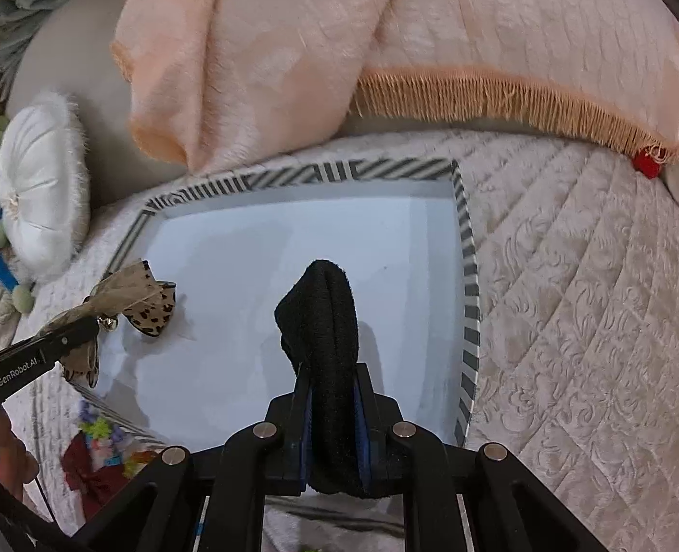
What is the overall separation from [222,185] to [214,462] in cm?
25.6

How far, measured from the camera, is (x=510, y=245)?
7.26 inches

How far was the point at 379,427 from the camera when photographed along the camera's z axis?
7.4 cm

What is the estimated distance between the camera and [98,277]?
1.041 ft

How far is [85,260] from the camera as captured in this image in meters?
0.362

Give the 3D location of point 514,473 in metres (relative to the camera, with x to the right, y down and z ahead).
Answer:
(0.043, 0.046, 0.050)

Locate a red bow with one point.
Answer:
(83,471)

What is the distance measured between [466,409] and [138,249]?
1.122ft

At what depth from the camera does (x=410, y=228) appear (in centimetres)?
21.1

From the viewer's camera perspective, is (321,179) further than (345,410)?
Yes

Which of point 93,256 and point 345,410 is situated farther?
point 93,256

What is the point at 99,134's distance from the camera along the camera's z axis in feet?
1.182

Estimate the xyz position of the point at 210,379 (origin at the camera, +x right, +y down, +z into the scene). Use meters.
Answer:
(-0.088, 0.070, 0.182)

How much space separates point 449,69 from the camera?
0.697 feet

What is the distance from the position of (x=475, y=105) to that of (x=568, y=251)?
168 millimetres

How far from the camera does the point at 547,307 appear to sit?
15.4 cm

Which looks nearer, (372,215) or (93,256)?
(372,215)

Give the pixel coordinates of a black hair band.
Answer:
(318, 321)

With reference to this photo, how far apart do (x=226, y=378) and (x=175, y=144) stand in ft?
1.125
